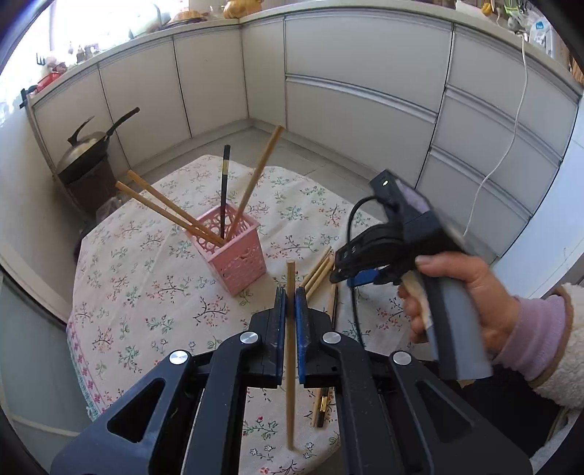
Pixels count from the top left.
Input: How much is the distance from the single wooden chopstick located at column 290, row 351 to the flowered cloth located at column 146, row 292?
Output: 11.9 in
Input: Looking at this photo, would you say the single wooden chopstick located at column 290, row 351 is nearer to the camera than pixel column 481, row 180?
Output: Yes
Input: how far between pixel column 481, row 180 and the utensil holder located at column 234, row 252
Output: 28.5 in
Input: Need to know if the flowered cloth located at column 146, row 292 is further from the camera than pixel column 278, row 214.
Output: No
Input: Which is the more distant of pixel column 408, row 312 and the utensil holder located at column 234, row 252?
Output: The utensil holder located at column 234, row 252
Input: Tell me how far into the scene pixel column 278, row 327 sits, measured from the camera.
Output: 3.4 in
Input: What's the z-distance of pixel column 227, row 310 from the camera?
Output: 11.8 in
